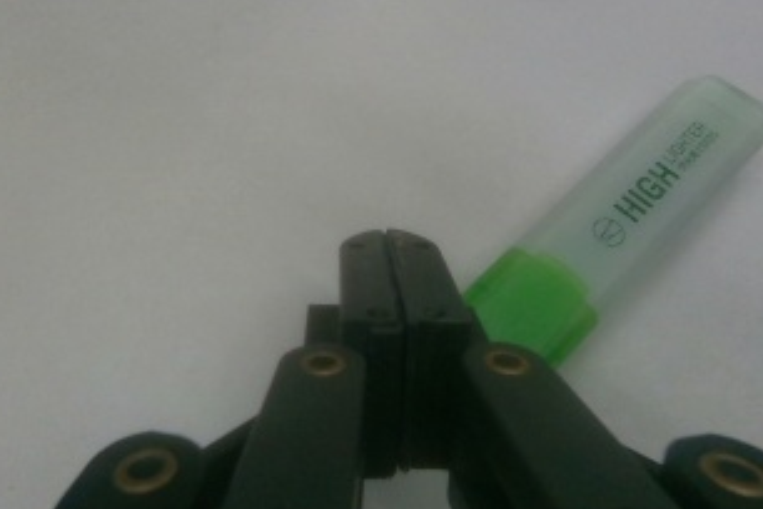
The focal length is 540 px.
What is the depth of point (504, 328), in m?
0.11
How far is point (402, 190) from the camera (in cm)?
14.1
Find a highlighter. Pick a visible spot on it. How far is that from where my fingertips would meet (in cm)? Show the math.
Where the fingertips would meet: at (378, 268), depth ≈ 11.2 cm
Highlighter: at (634, 218), depth ≈ 11.9 cm
Forward = object depth − fingertip depth = 11.9 − 11.2 = 0.7 cm
Right of the fingertips ≈ 5.7 cm
Down from the fingertips ≈ -1.1 cm
Total distance = √(forward² + right² + down²) = √(0.7² + 5.7² + (-1.1)²) = 5.8 cm
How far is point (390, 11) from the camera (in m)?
0.17
